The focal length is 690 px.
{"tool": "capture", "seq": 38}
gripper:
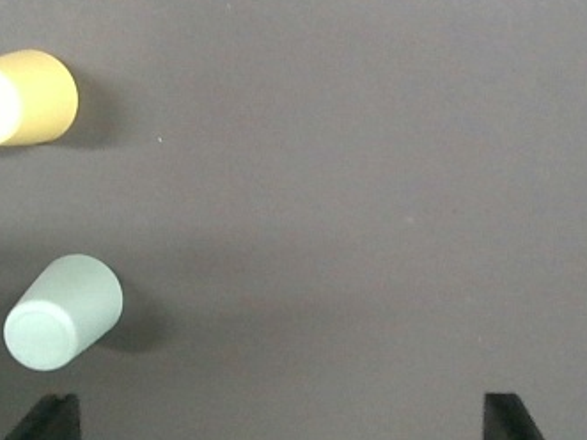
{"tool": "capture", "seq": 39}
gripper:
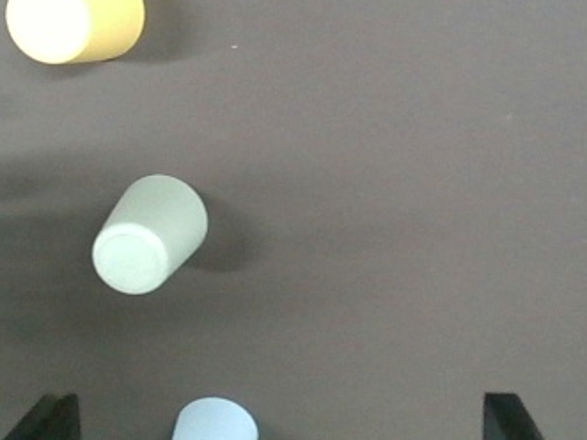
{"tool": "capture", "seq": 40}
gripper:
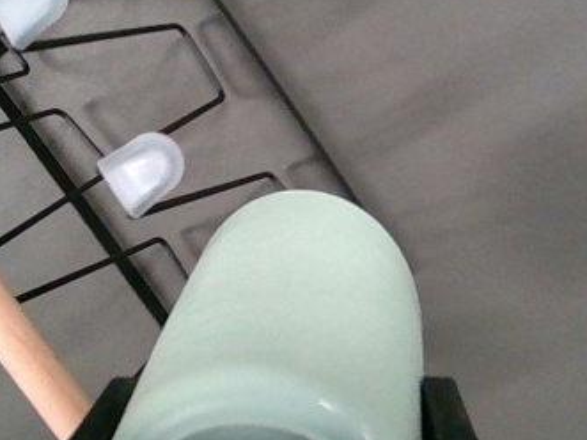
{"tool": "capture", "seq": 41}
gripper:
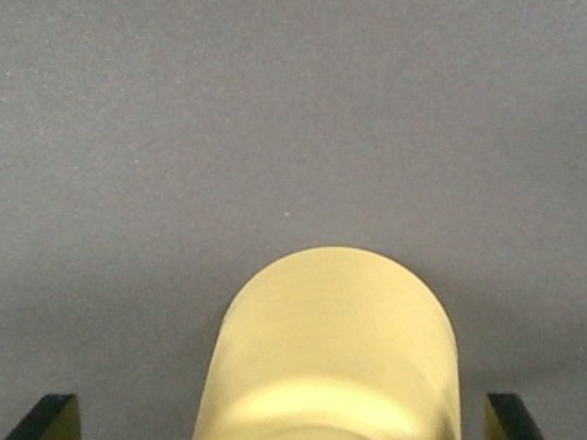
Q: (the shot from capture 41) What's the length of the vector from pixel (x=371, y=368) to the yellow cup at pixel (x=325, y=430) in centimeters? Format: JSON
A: {"value_cm": 1.6}
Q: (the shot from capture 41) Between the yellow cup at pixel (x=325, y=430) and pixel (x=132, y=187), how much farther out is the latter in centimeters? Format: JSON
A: {"value_cm": 8.0}
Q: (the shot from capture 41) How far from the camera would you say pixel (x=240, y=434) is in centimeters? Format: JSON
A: {"value_cm": 14.1}
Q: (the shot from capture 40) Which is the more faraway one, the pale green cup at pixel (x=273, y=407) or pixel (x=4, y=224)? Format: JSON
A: {"value": "pixel (x=4, y=224)"}
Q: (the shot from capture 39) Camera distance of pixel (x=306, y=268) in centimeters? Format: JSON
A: {"value_cm": 58.4}
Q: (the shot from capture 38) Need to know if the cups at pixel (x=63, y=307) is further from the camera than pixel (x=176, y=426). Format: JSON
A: {"value": false}
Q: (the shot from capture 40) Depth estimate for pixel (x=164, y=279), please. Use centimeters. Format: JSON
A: {"value_cm": 39.0}
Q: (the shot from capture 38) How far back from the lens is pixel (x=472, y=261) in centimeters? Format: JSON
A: {"value_cm": 58.0}
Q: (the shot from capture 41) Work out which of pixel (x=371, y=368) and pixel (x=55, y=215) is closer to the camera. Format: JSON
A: {"value": "pixel (x=371, y=368)"}
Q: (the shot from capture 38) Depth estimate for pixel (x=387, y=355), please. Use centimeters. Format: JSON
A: {"value_cm": 60.5}
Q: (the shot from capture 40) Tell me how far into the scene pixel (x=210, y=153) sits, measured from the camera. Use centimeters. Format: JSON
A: {"value_cm": 36.6}
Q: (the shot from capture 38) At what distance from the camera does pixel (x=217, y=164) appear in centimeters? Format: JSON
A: {"value_cm": 56.8}
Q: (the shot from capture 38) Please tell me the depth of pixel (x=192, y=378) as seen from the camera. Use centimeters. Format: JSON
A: {"value_cm": 62.0}
